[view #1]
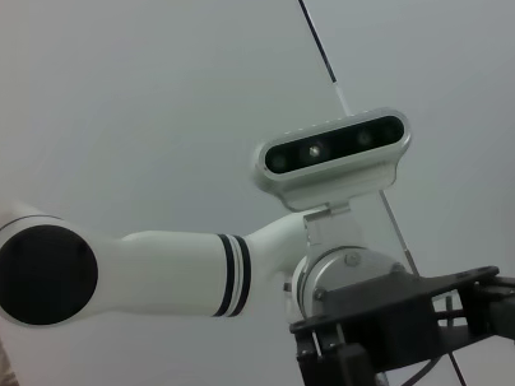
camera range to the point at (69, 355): 28.9 in.
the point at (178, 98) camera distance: 28.4 in.
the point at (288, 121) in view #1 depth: 28.0 in.
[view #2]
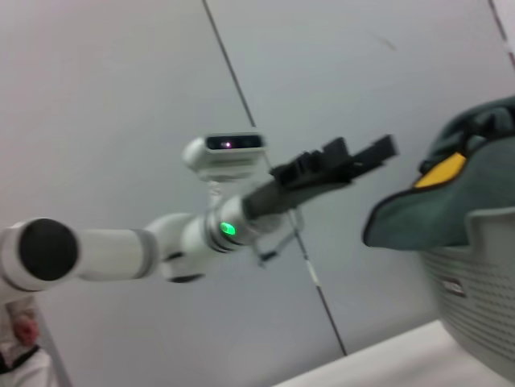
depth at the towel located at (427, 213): 20.4 in.
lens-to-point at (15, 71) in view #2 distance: 27.6 in.
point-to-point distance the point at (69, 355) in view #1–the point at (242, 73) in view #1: 12.2 in.
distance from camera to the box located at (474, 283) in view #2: 18.9 in.
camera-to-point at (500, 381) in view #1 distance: 27.6 in.
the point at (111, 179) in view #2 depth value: 28.0 in.
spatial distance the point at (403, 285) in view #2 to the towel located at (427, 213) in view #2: 9.2 in.
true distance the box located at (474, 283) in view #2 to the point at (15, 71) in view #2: 25.9 in.
